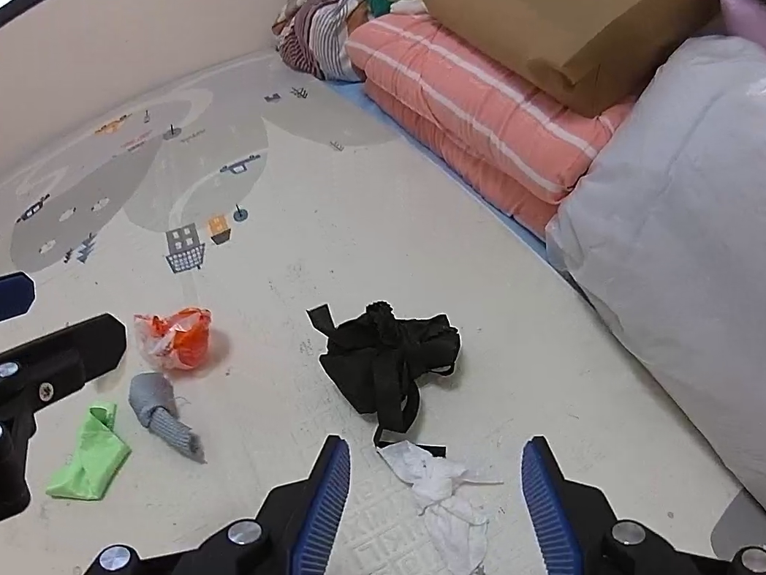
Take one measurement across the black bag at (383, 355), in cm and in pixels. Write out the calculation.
Physical size ≈ 11.9 cm
Opposite edges: (337, 388), (443, 314)
Size in the image = √((443 − 337)² + (388 − 314)²) = 129 px
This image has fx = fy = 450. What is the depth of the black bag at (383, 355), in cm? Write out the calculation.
Depth = focal length × physical size / size in the image = 450 × 11.9 / 129 = 41.5 cm
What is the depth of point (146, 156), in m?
0.747
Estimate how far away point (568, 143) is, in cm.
42.7
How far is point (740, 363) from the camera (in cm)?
29.8
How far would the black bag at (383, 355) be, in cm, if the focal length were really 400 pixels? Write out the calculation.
Depth = focal length × physical size / size in the image = 400 × 11.9 / 129 = 36.9 cm
